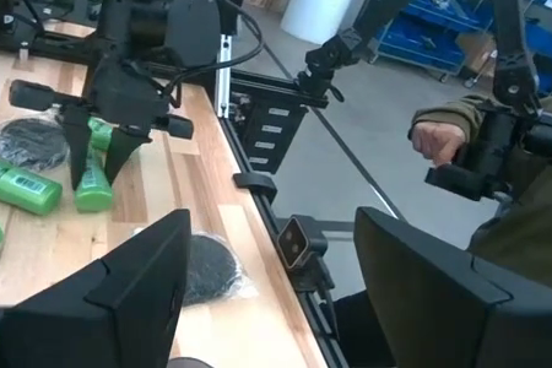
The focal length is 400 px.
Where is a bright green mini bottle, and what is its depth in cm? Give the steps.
Position in the image: (9, 183)
Opposite edges: (0, 200), (13, 167)
Apparent span = √((13 − 0)² + (200 − 167)²) = 35 px
Physical span ≈ 3.4 cm
Distance from the camera = focal length × physical span / apparent span = 400 × 3.4 / 35 = 38.9 cm
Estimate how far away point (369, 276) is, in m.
0.096
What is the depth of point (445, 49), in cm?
507.8
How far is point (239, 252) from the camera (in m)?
0.438
